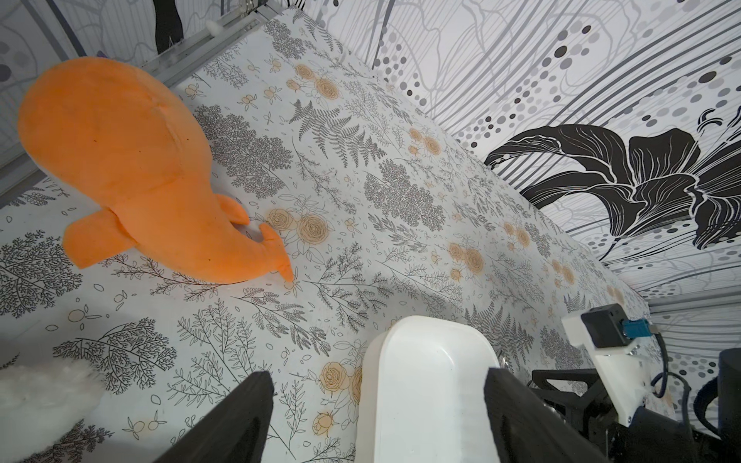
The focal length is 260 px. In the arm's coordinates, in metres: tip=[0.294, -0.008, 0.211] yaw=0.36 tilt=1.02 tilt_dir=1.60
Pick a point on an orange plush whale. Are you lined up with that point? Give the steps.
Orange plush whale: pixel (106, 129)
Spot straight below the gripper: (278, 376)
Offset right in the picture ≈ -0.156 m
Offset up in the picture ≈ 0.145 m
Picture right, in the arm's axes = (cos(yaw), sin(yaw)) = (cos(0.36), sin(0.36)) = (0.936, 0.352)
Picture up, in the arm's axes = (-sin(yaw), cos(yaw)) = (-0.352, 0.936)
Move = offset right · picture right + offset up · picture up = -0.156 · (0.936, 0.352) + 0.145 · (-0.352, 0.936) = (-0.197, 0.081) m
Target = tip + move = (0.294, -0.008) + (-0.197, 0.081) = (0.097, 0.073) m
Distance to move = √((-0.197)² + 0.081²) = 0.213 m
Lined up (within 0.02 m)? 0.213 ≥ 0.02, so no
